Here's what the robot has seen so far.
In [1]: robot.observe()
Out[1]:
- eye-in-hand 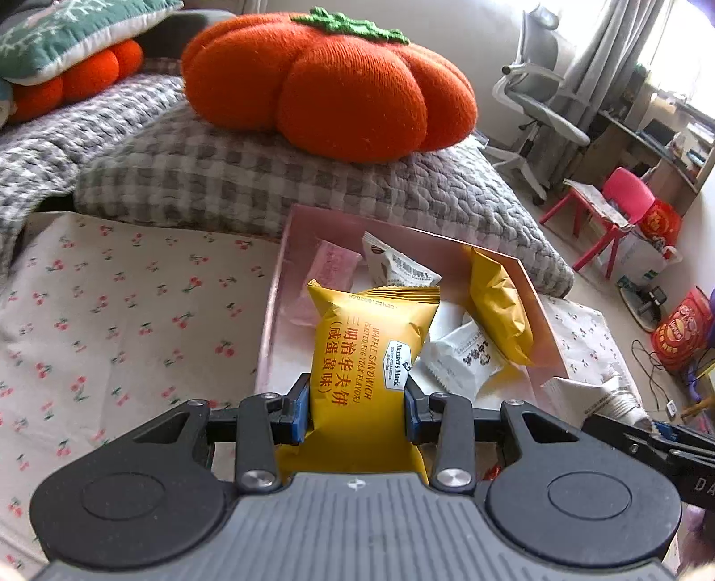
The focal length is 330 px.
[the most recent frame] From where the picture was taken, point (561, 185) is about 169.0cm away.
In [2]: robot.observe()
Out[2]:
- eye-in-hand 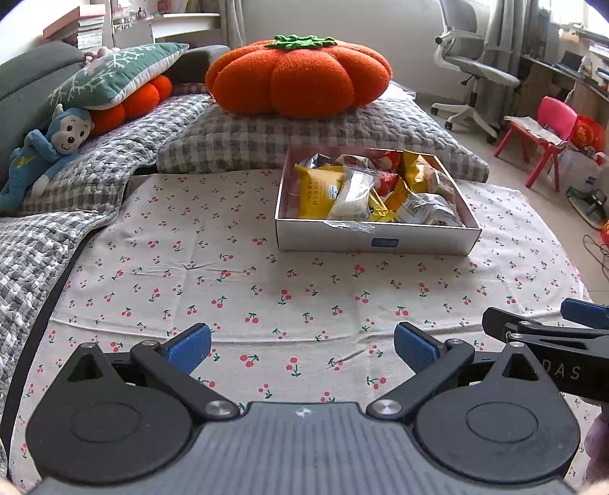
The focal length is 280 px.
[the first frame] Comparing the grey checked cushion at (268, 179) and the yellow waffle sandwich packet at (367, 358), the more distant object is the grey checked cushion.
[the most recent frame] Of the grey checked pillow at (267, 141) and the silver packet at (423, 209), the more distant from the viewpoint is the grey checked pillow.
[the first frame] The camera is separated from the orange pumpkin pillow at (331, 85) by 23.5cm.
